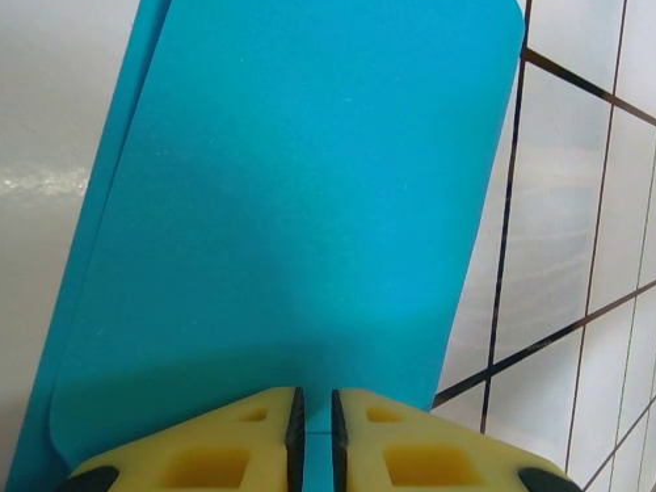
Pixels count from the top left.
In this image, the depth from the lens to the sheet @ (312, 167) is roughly 9.5 cm.
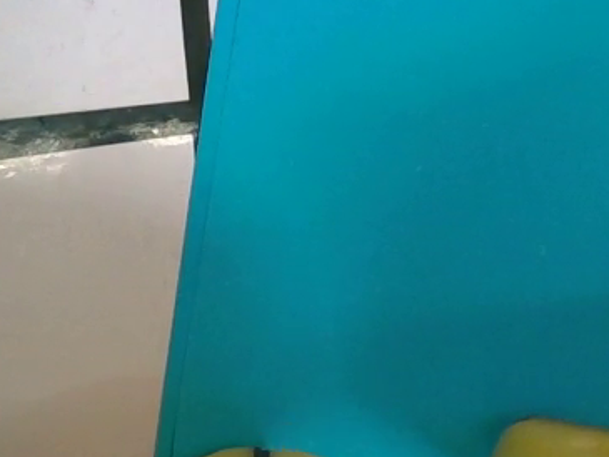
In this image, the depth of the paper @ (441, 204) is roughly 10.2 cm.
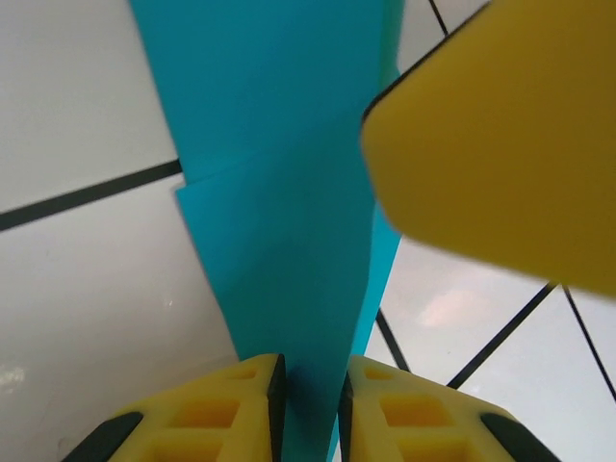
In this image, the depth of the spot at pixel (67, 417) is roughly 7.9 cm.
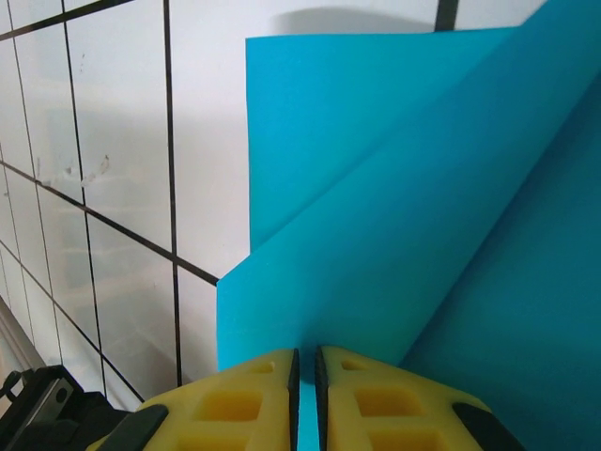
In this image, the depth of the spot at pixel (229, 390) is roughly 7.0 cm.
